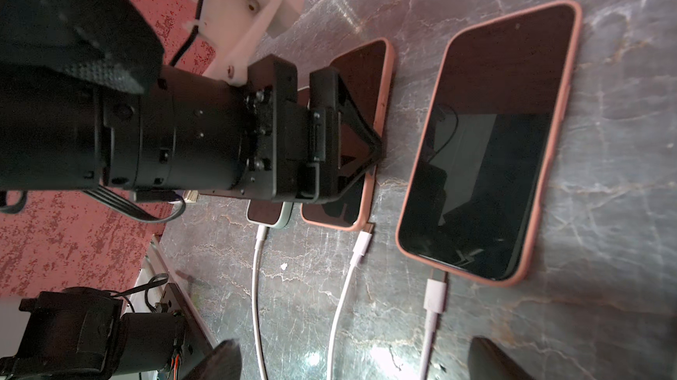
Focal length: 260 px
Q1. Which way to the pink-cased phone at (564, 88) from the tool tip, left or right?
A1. For the pink-cased phone at (564, 88), it's right.

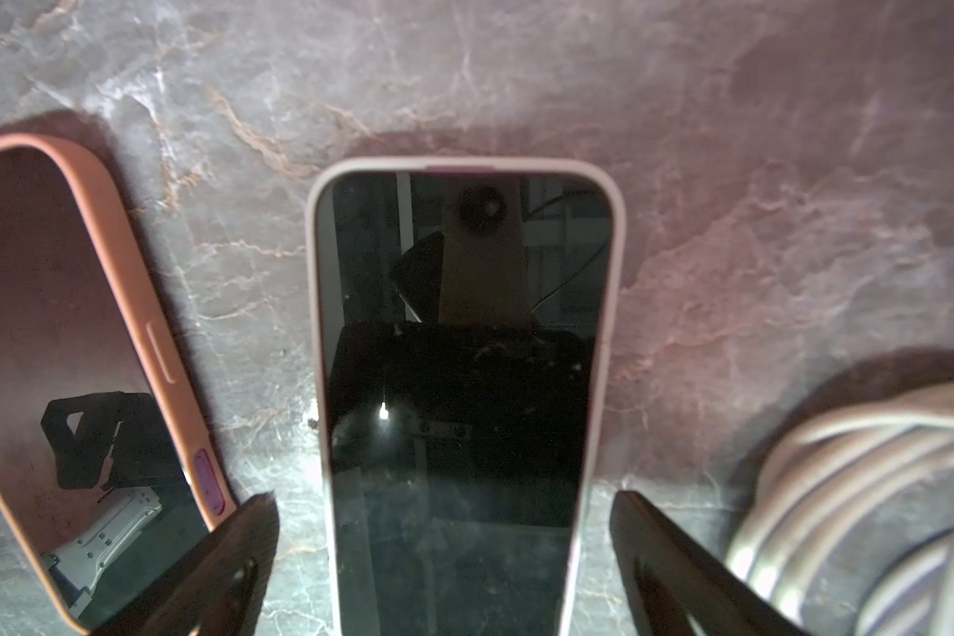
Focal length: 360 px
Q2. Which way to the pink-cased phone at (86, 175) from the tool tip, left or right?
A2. For the pink-cased phone at (86, 175), it's left.

